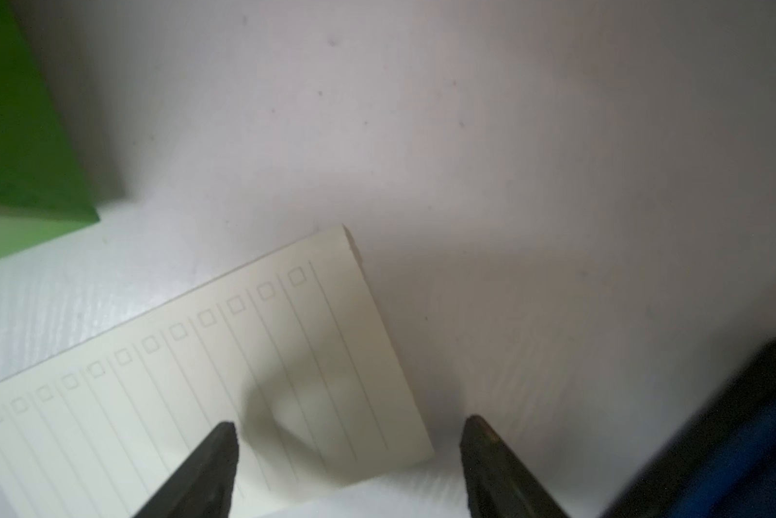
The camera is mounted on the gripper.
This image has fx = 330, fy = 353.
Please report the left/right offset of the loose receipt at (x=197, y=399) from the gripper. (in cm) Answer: left 4.6
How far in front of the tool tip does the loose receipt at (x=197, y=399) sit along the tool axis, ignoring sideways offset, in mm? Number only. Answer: 10
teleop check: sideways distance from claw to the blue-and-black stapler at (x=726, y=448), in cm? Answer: right 11.2
